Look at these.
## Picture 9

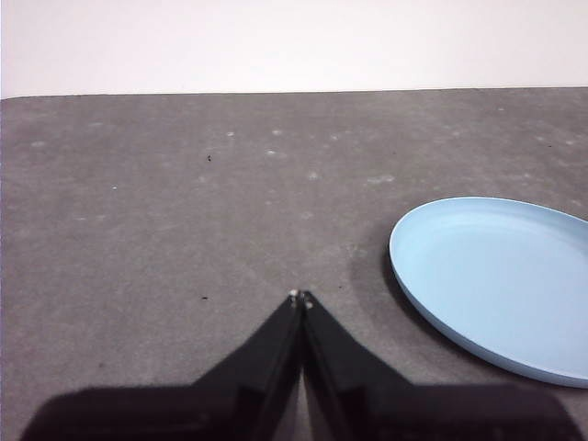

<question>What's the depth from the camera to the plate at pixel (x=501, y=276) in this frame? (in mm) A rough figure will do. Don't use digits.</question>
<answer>three hundred twenty-six millimetres</answer>
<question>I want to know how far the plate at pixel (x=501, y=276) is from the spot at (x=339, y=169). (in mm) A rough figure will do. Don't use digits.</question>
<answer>two hundred twenty-four millimetres</answer>
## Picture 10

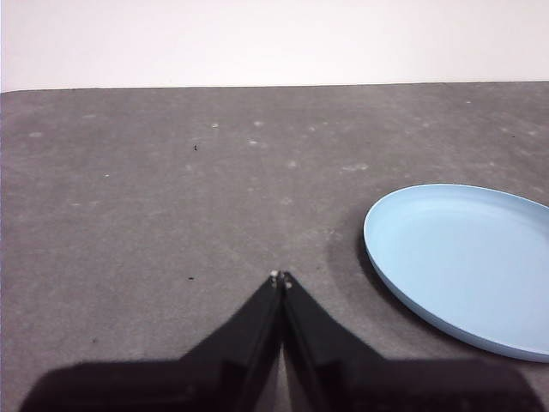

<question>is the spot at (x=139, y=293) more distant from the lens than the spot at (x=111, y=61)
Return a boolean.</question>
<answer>false</answer>
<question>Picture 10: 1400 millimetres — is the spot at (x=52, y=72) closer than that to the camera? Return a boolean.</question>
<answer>true</answer>
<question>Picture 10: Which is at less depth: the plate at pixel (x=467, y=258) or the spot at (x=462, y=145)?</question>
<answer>the plate at pixel (x=467, y=258)</answer>
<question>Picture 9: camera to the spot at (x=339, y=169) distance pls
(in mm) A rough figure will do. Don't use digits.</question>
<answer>four hundred ninety-one millimetres</answer>
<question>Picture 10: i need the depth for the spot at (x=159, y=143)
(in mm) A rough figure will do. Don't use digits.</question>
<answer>five hundred six millimetres</answer>
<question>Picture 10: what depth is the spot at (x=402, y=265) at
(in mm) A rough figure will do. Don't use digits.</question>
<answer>three hundred sixteen millimetres</answer>
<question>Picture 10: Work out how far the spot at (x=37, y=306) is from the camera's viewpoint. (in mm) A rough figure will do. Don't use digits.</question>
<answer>two hundred sixty-nine millimetres</answer>
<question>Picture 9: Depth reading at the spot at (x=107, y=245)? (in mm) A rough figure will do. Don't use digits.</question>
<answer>three hundred forty-six millimetres</answer>
